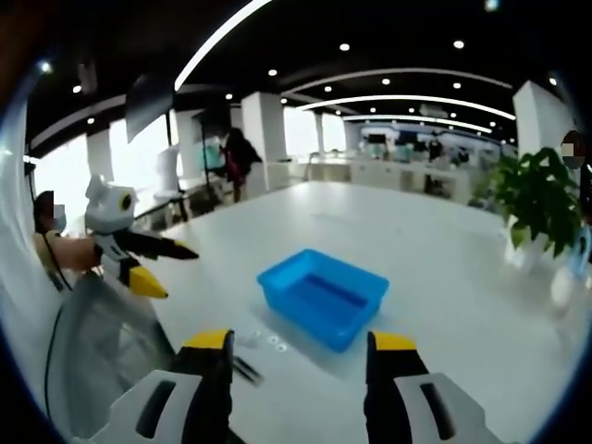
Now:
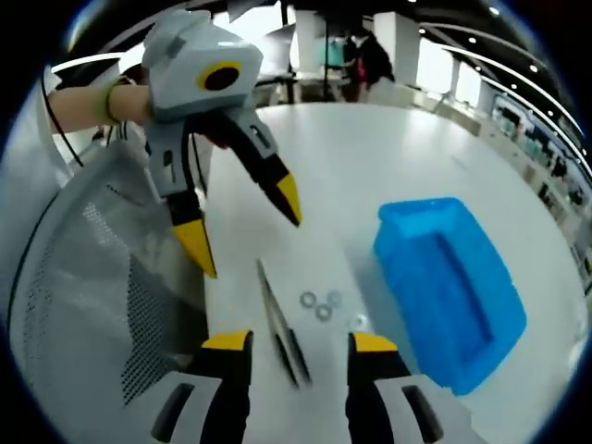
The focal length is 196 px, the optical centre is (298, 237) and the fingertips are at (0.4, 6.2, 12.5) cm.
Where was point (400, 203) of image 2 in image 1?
[269, 269]
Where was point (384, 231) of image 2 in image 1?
[266, 289]
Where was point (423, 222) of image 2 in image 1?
[292, 273]
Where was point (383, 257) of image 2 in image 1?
[274, 304]
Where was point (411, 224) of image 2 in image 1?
[282, 279]
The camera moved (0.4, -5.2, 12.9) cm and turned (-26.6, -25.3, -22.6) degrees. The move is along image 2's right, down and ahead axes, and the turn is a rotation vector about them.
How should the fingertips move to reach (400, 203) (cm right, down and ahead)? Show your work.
Same point in image 1: (269, 269)
Lens distortion: too large to triangulate
Estimated depth ≈ 16.3 cm
Right of the camera ≈ 9.6 cm
Down from the camera ≈ -3.2 cm
Offset = (right, down, depth) - fingertips = (9.6, -3.2, 16.3) - (0.4, 6.2, 12.5) = (9.2, -9.4, 3.8) cm
Between the fingers? no
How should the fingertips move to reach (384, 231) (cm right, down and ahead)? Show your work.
Same point in image 1: (266, 289)
Lens distortion: too large to triangulate
Estimated depth ≈ 16.6 cm
Right of the camera ≈ 7.8 cm
Down from the camera ≈ -0.5 cm
Offset = (right, down, depth) - fingertips = (7.8, -0.5, 16.6) - (0.4, 6.2, 12.5) = (7.4, -6.7, 4.1) cm
Between the fingers? no
